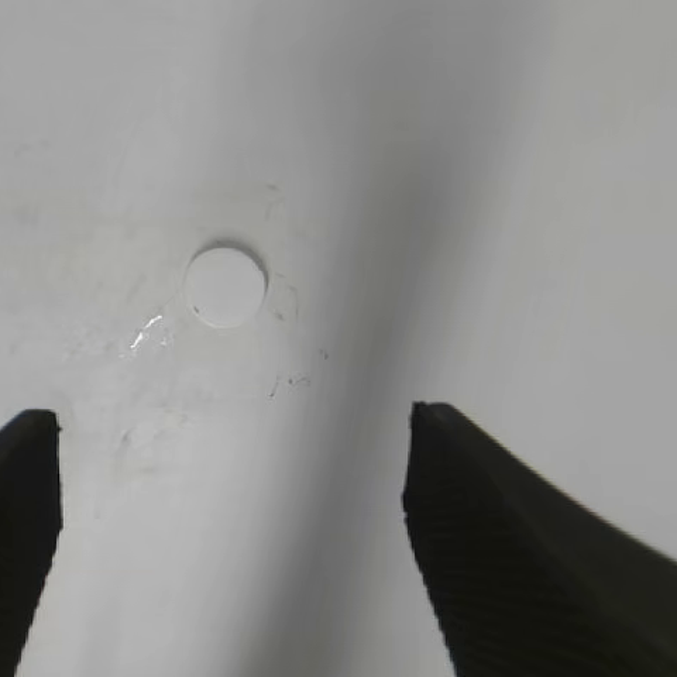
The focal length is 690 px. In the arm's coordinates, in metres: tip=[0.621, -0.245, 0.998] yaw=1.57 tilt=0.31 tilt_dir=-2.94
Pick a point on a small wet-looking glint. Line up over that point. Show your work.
Small wet-looking glint: pixel (140, 337)
Where the gripper would land: (257, 312)
Gap right in the image ≈ -0.057 m
Gap up in the image ≈ -0.012 m
Image right, in the arm's axes = (cos(yaw), sin(yaw)) = (cos(1.57), sin(1.57)) = (0.001, 1.000)
Image up, in the arm's axes = (-sin(yaw), cos(yaw)) = (-1.000, 0.001)
Move = gap right × image right + gap up × image up = -0.057 × (0.001, 1.000) + (-0.012) × (-1.000, 0.001) = (0.012, -0.057) m
Target = tip + move = (0.621, -0.245) + (0.012, -0.057) = (0.633, -0.302) m
Length of the move = √(0.012² + (-0.057)²) = 0.058 m
Lined up before the move (within 0.02 m)? 0.058 ≥ 0.02, so no
